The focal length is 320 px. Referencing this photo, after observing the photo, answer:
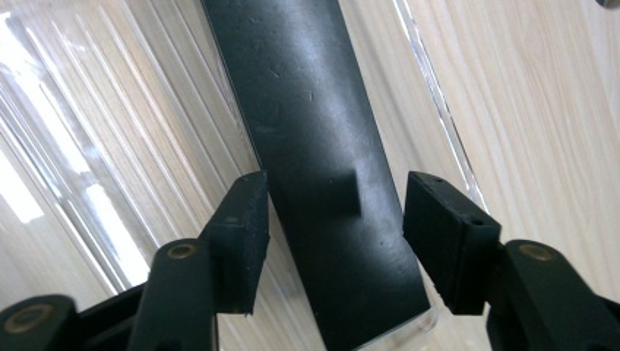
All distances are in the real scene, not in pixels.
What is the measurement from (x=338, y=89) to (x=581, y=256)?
0.247m

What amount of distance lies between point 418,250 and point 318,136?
55 mm

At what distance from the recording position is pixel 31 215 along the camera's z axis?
0.471 feet

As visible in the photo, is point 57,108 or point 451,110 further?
point 451,110

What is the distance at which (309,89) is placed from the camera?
0.394 feet

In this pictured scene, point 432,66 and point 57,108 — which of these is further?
point 432,66

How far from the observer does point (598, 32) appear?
0.780ft

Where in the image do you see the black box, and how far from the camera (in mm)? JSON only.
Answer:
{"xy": [315, 146], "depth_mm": 122}

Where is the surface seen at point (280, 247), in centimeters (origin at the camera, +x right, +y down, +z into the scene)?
(-1.6, 4.0, 17.5)

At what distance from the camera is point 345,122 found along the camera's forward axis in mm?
123

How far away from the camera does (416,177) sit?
0.315 feet

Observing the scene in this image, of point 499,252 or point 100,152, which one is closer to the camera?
point 499,252

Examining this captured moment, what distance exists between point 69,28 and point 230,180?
10.1 centimetres

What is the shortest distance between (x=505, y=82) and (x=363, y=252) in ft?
0.560

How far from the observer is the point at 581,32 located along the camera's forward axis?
23.3 centimetres

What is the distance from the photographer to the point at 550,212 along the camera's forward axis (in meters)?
0.230

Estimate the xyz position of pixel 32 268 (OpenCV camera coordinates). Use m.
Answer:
(-0.126, 0.043, 0.144)

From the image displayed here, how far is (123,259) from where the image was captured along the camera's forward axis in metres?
0.154
